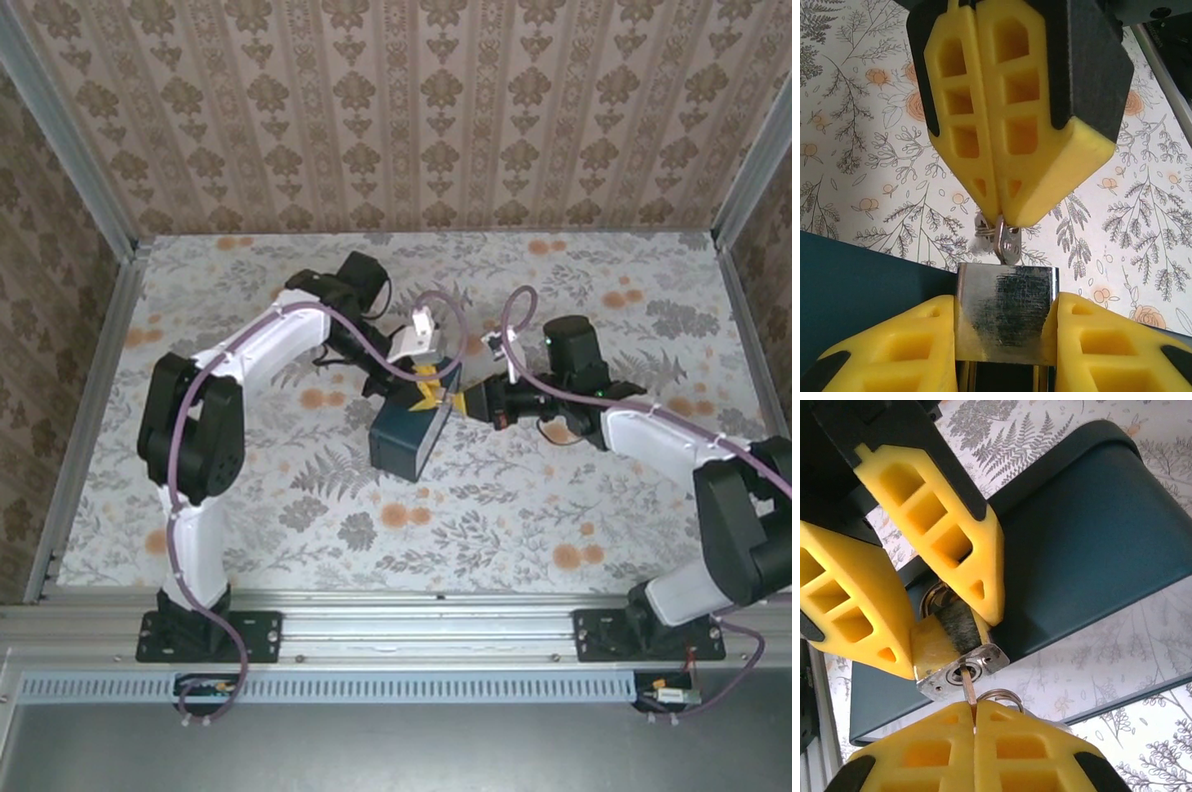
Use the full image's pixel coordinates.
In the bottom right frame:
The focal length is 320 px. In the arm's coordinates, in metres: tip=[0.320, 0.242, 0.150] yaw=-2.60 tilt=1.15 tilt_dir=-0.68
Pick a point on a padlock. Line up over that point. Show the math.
Padlock: at (951, 649)
Where the gripper would land: (1118, 758)
Offset right in the picture ≈ -0.003 m
Offset up in the picture ≈ 0.020 m
Picture right, in the arm's axes = (cos(yaw), sin(yaw)) = (cos(-2.60), sin(-2.60)) = (-0.857, -0.516)
Picture up, in the arm's axes = (-sin(yaw), cos(yaw)) = (0.516, -0.857)
Move = offset right * picture right + offset up * picture up = -0.003 * (-0.857, -0.516) + 0.020 * (0.516, -0.857) = (0.013, -0.016) m
New position = tip + move = (0.320, 0.242) + (0.013, -0.016) = (0.333, 0.226) m
Distance to move = sqrt(0.013^2 + (-0.016)^2) = 0.021 m
Already lined up (within 0.02 m)? 0.021 >= 0.02, so no
